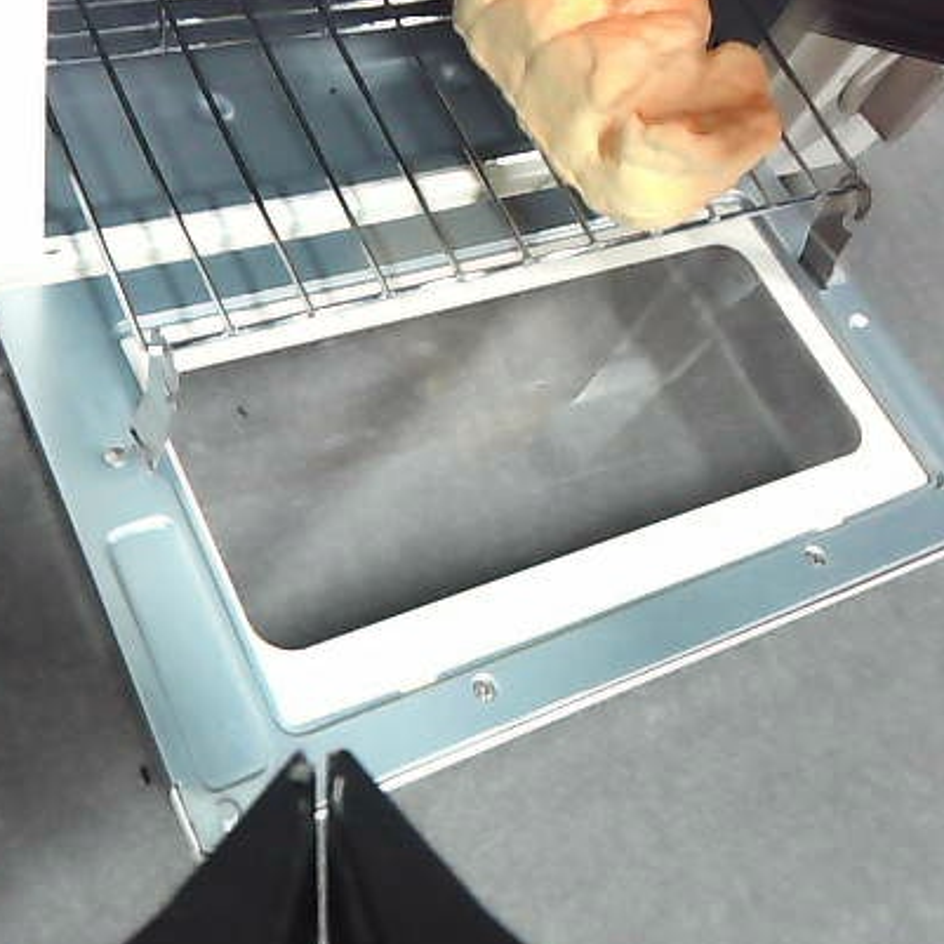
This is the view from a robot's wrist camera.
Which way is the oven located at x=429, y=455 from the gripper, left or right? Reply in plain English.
That's right.
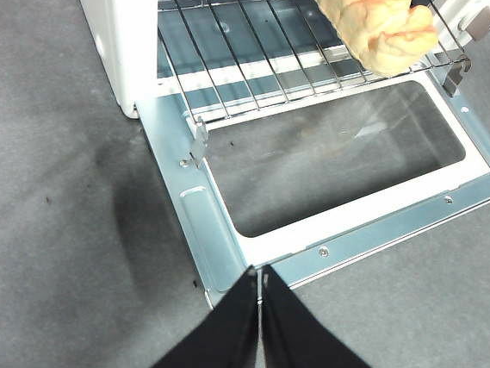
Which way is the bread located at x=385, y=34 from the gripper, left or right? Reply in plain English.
That's right.
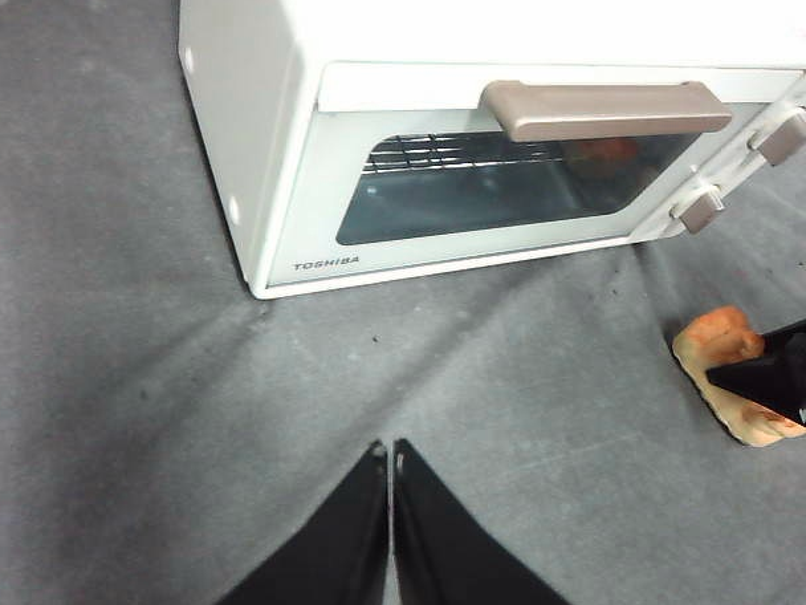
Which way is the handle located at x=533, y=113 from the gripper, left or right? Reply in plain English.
That's right.
